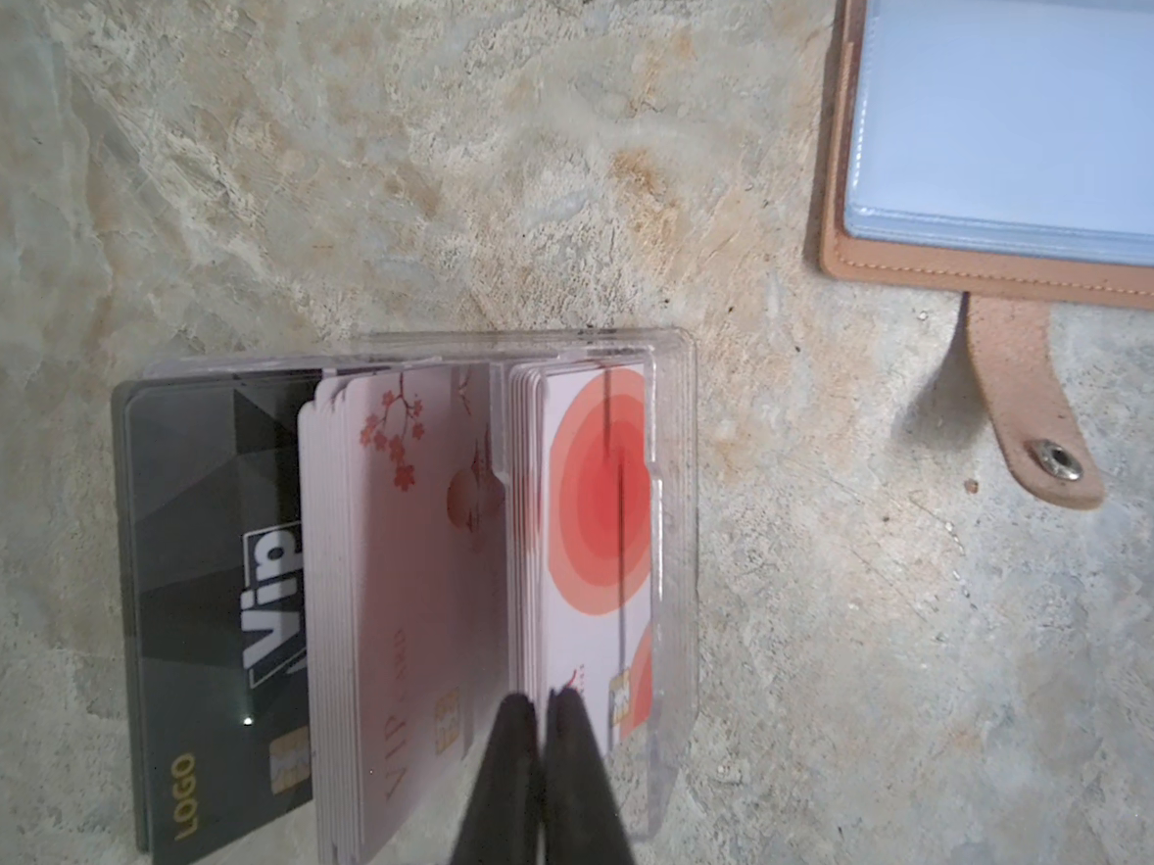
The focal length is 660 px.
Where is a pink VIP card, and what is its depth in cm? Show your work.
Position in the image: (411, 416)
Opposite edges: (413, 368), (436, 780)
Size in the image = √((436 - 413)² + (780 - 368)²) = 413 px
Physical size ≈ 7.9 cm
Distance = focal length × physical size / size in the image = 660 × 7.9 / 413 = 12.6 cm
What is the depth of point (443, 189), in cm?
18.2
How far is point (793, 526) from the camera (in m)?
0.183
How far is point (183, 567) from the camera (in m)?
0.121
